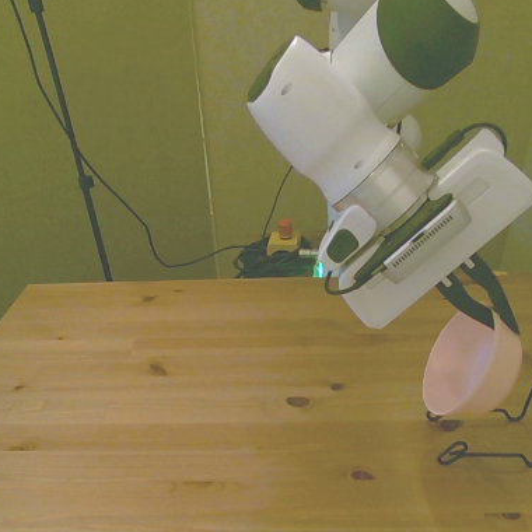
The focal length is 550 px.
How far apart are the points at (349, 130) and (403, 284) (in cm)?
15.5
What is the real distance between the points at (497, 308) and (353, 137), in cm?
21.8
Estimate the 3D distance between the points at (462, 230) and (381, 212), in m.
0.082
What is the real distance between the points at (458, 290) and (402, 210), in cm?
10.8
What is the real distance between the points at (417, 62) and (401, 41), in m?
0.022
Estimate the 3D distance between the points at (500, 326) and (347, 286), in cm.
15.6
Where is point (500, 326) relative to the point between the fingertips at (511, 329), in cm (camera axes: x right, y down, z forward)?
-1.6, -0.3, -1.1
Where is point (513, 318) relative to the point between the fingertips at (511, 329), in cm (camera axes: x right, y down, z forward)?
-0.5, -1.1, -1.6
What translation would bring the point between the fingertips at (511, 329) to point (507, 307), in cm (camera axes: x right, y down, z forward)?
-1.2, -2.2, -1.9
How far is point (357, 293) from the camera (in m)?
0.541
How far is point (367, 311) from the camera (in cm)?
54.7
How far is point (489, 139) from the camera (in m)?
0.488
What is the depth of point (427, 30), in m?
0.451
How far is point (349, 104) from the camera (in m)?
0.467
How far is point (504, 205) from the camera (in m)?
0.493
